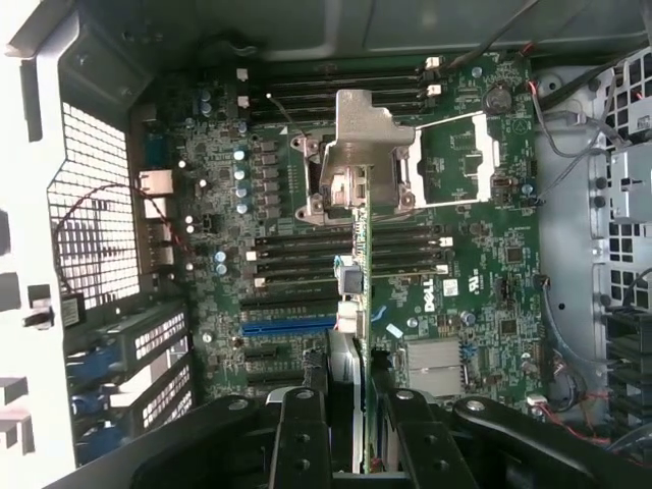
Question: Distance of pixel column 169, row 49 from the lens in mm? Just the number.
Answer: 278

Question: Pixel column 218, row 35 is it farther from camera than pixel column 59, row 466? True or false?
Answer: true

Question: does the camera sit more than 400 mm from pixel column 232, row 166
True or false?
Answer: false

